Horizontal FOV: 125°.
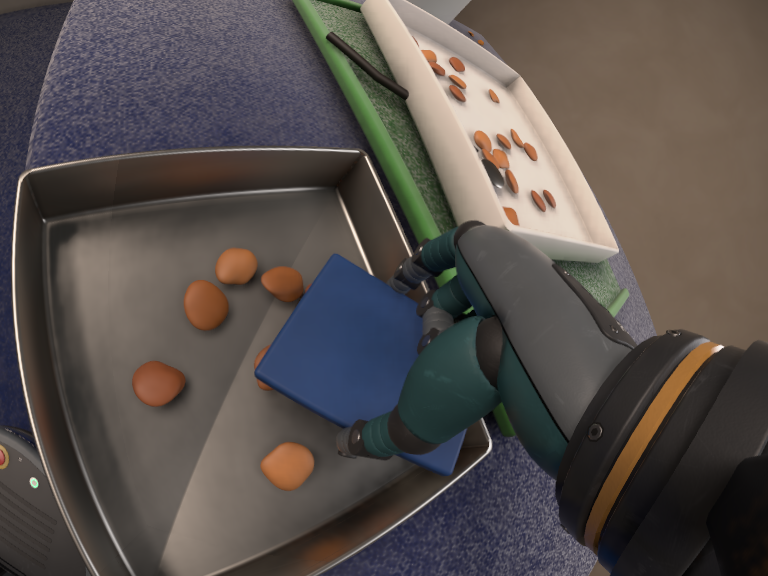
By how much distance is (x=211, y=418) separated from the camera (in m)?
0.170

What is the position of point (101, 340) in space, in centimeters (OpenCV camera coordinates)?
(-15.6, 2.9, 14.8)

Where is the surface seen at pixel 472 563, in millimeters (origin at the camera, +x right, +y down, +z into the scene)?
(73, 227, 220)

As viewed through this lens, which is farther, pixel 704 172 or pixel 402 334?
pixel 704 172

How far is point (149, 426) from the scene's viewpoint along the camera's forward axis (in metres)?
0.148

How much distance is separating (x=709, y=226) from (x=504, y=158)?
1650mm

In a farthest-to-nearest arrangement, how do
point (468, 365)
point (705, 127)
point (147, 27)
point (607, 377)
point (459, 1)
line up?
point (705, 127) → point (459, 1) → point (147, 27) → point (468, 365) → point (607, 377)

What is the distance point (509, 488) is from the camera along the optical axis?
0.891 ft

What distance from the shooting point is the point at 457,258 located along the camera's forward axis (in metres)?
0.127

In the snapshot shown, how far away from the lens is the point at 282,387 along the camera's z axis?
16.3cm

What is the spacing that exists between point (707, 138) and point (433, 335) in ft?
6.443

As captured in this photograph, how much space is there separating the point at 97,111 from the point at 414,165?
299 mm

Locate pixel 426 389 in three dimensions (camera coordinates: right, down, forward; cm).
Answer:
(1.3, 3.1, 10.3)

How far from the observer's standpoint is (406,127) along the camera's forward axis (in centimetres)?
36.1

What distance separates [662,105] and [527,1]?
3.465 ft

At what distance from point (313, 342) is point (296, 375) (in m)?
0.020

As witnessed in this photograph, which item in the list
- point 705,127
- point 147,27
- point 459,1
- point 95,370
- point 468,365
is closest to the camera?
point 468,365

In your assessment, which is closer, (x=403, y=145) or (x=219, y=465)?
(x=219, y=465)

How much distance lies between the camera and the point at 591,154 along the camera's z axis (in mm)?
1600

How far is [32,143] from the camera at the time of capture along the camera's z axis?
14.9 cm

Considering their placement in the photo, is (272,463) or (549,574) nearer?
(272,463)

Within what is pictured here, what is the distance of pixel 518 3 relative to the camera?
1.590m

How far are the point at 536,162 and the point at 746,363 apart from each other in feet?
1.914
